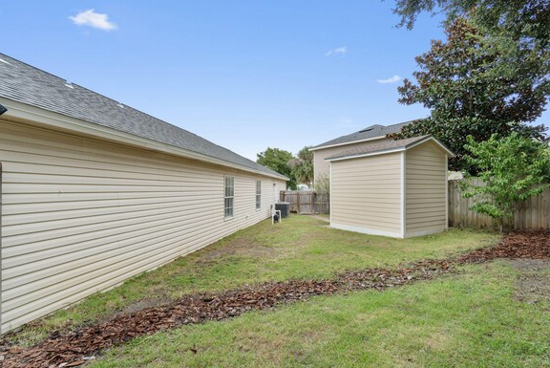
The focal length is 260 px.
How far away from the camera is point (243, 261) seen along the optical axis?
241 inches

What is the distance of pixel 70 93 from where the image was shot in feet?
16.0

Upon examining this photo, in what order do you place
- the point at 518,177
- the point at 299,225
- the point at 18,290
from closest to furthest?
the point at 18,290 < the point at 518,177 < the point at 299,225

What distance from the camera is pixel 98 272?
14.2 ft

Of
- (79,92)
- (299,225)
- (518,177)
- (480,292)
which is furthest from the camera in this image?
(299,225)

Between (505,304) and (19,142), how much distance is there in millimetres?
6382

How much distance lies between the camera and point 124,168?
4.97m

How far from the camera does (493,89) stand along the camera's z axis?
11.3 meters

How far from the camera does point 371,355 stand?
7.79 ft

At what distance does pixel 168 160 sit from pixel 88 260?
288cm

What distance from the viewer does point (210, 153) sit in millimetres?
8946

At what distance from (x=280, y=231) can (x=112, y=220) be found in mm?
6774

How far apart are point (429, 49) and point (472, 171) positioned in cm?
650

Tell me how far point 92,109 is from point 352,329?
17.6 feet

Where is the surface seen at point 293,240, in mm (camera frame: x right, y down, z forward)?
(610, 1855, 8543)

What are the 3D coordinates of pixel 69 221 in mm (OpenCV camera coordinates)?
(-3014, 553, 3884)

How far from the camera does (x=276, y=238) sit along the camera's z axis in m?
9.10

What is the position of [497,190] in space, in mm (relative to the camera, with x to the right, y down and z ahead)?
(6873, 220, 8030)

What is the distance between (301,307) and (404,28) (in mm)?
5850

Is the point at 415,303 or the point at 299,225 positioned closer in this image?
the point at 415,303

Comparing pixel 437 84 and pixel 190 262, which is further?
pixel 437 84

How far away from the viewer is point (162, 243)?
608 centimetres

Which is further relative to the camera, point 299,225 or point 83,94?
point 299,225
